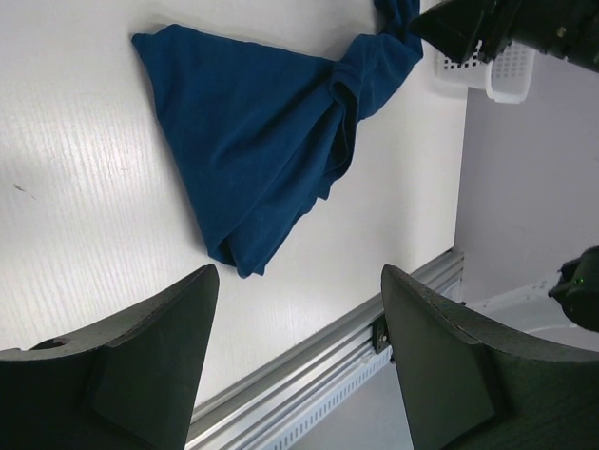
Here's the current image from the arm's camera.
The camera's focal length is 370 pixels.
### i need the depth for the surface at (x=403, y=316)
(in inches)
Roughly 4.7in from the viewpoint.

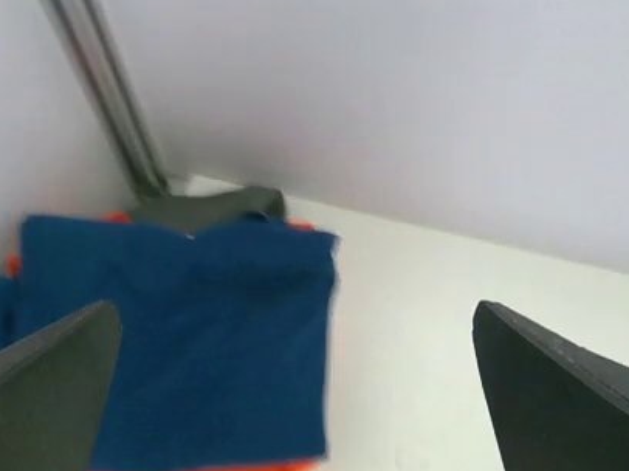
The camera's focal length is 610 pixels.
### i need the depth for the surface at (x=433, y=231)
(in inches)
Roughly 23.6in from the viewpoint.

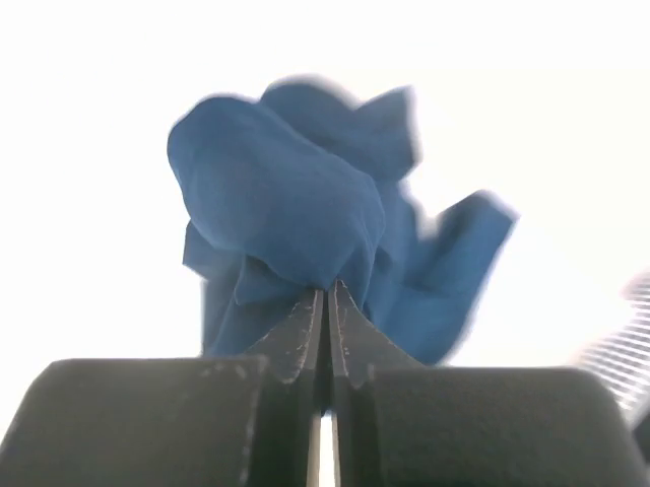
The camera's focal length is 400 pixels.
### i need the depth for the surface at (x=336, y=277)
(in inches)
Roughly 5.6in from the viewpoint.

